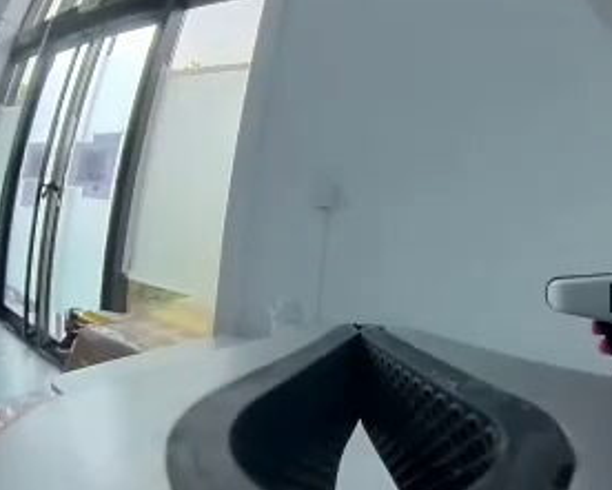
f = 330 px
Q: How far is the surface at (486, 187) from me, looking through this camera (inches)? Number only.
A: 36.5
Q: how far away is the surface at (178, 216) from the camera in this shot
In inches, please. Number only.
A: 71.3
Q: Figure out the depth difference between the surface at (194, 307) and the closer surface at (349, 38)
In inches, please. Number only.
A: 26.5
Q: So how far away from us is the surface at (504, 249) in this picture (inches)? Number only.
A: 35.9
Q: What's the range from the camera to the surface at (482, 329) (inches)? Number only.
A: 36.9
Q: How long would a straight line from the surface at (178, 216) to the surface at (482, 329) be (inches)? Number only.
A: 61.3
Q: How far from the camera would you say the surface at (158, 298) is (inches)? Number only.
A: 73.7
